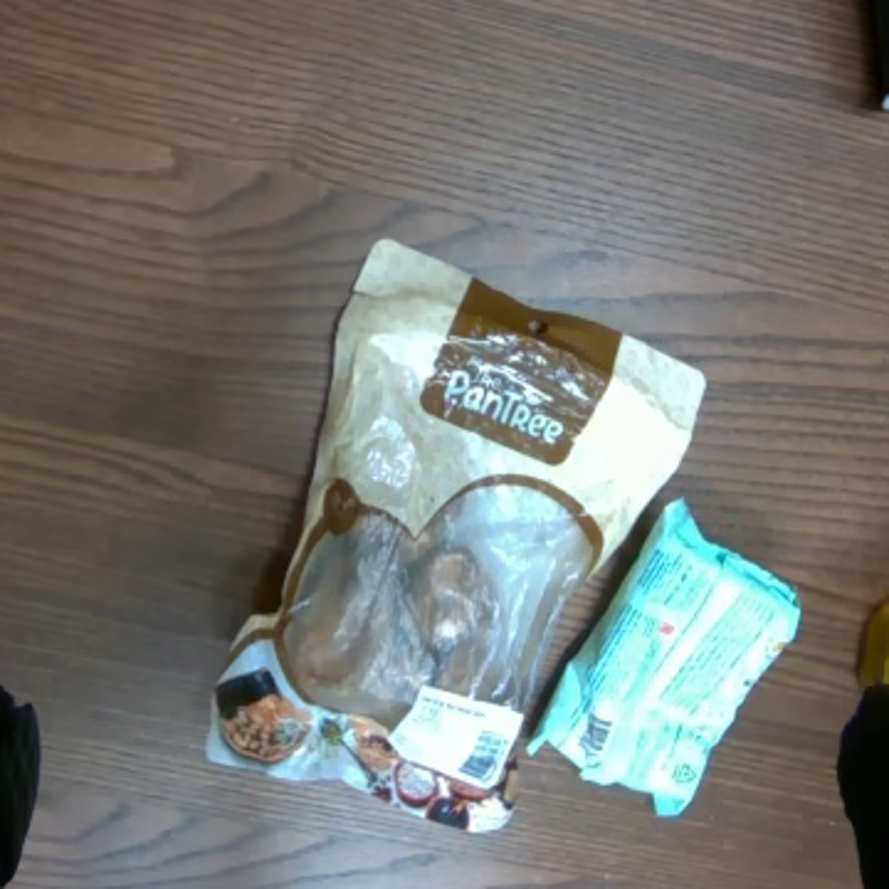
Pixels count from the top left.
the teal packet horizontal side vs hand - right
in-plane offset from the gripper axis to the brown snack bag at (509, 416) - right 4.1 cm, down 6.4 cm
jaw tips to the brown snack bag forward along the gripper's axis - 23.8 cm
